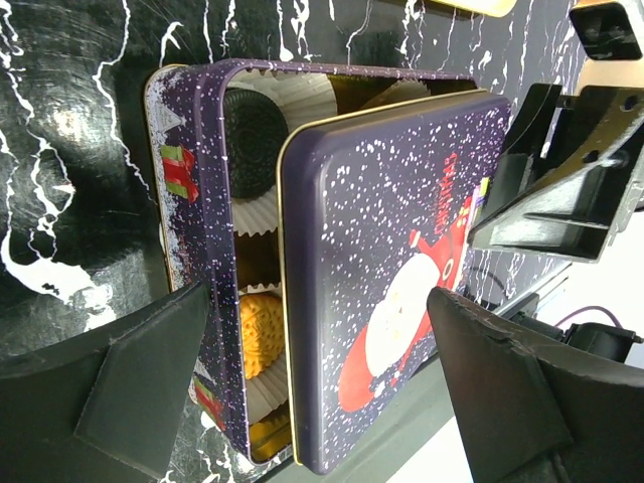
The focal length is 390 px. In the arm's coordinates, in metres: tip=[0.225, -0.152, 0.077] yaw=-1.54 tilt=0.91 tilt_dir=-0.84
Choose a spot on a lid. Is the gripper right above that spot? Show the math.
Lid: pixel (376, 183)
Going straight down, the gripper lands at: (318, 296)
Error right in the picture ≈ 0.019 m
Error up in the picture ≈ 0.041 m
Picture right, in the arm's axes = (cos(yaw), sin(yaw)) = (cos(-1.54), sin(-1.54)) = (0.031, -1.000)
Picture up, in the arm's axes = (-sin(yaw), cos(yaw)) = (1.000, 0.031)
Move = error right × picture right + error up × picture up = 0.019 × (0.031, -1.000) + 0.041 × (1.000, 0.031) = (0.042, -0.018) m
Goal = tip + move = (0.225, -0.152) + (0.042, -0.018) = (0.267, -0.170) m
Distance to move = √(0.042² + (-0.018)²) = 0.046 m
Lined up (within 0.02 m)? 0.046 ≥ 0.02, so no
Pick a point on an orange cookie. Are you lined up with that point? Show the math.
Orange cookie: pixel (260, 309)
Going straight down, the gripper lands at: (318, 296)
Error right in the picture ≈ -0.009 m
Error up in the picture ≈ -0.013 m
Picture right, in the arm's axes = (cos(yaw), sin(yaw)) = (cos(-1.54), sin(-1.54)) = (0.031, -1.000)
Picture up, in the arm's axes = (-sin(yaw), cos(yaw)) = (1.000, 0.031)
Move = error right × picture right + error up × picture up = -0.009 × (0.031, -1.000) + (-0.013) × (1.000, 0.031) = (-0.013, 0.009) m
Goal = tip + move = (0.225, -0.152) + (-0.013, 0.009) = (0.212, -0.143) m
Distance to move = √((-0.013)² + 0.009²) = 0.016 m
Lined up (within 0.02 m)? 0.016 < 0.02, so yes
